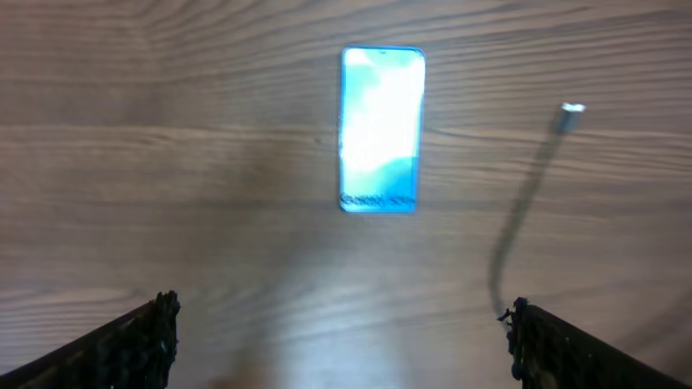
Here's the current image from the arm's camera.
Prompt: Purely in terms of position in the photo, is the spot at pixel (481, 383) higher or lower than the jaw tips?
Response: lower

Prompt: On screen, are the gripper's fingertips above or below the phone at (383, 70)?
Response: below

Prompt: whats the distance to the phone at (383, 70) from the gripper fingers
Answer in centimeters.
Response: 27.7 cm

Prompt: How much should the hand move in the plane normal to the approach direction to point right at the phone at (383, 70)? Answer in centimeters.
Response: right: 3.4 cm / up: 3.2 cm

